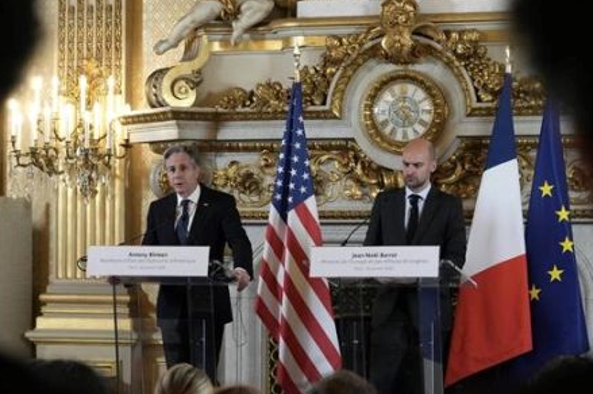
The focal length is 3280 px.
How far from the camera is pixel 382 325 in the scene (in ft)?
44.6

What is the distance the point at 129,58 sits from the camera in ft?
57.4

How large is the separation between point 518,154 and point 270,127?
4.41 feet

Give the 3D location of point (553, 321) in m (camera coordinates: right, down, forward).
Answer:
(1.13, 0.55, 14.46)

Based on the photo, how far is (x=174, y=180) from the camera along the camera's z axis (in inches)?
559

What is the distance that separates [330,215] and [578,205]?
1.25 meters

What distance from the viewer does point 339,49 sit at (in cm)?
1632

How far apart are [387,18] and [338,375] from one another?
962 centimetres

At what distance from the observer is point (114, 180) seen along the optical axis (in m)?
17.2

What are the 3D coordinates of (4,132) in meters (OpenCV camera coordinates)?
(-1.59, -0.35, 17.88)

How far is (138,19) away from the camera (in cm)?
1770

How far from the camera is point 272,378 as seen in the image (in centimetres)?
1667

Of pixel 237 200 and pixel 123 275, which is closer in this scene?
pixel 123 275

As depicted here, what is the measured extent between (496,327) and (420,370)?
2.98ft

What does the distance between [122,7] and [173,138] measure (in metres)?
1.31

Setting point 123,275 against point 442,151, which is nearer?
point 123,275

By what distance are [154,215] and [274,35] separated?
251 cm

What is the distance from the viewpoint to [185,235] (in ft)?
46.6

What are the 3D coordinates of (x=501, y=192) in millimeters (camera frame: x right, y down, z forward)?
(925, -21, 14803)

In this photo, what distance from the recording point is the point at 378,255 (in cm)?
1250
